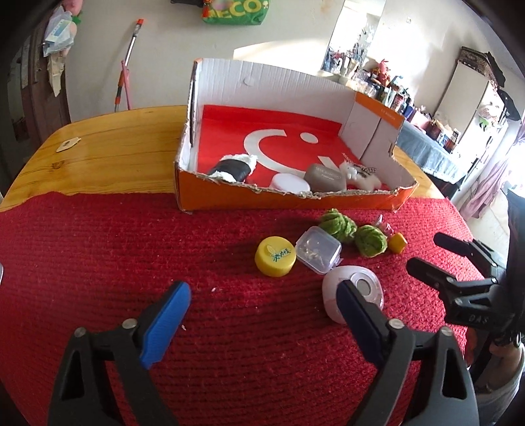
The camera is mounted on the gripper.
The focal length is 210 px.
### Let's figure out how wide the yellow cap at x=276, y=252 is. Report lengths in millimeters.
Close to 28 mm.

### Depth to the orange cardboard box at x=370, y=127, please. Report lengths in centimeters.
I'd say 27.4 cm.

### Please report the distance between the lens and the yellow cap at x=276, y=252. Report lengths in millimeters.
149 mm, roughly.

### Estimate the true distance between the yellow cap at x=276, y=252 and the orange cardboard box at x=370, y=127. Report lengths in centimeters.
Around 28.3 cm, point to point.

